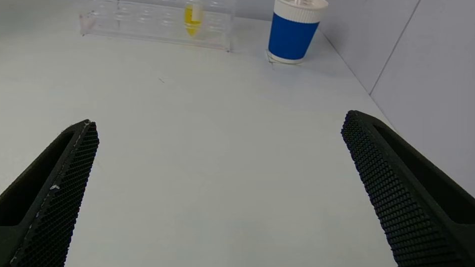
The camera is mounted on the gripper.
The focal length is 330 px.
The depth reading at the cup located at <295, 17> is 456 millimeters.
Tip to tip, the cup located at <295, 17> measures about 90 millimeters.
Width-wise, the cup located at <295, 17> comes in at 63 millimeters.
